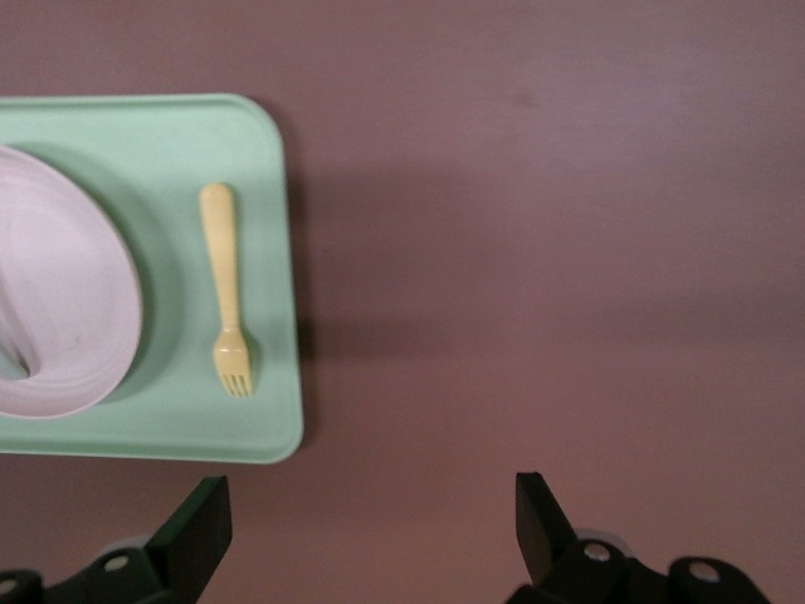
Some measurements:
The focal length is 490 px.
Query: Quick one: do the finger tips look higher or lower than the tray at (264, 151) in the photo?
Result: Lower.
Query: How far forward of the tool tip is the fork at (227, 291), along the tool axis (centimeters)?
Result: 18.4 cm.
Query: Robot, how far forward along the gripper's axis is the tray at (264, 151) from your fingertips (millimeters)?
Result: 167 mm.
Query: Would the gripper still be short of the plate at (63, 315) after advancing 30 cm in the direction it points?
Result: No.
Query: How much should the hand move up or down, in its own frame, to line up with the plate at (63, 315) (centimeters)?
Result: Up: 2.8 cm.
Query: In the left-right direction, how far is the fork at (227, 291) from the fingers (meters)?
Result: Left: 0.113 m.
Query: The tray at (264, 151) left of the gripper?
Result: Yes.
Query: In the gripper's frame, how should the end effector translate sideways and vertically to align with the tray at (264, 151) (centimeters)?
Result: Left: 7.8 cm; up: 14.0 cm.
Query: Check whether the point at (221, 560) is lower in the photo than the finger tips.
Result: Yes.
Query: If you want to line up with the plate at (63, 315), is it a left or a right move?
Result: Left.
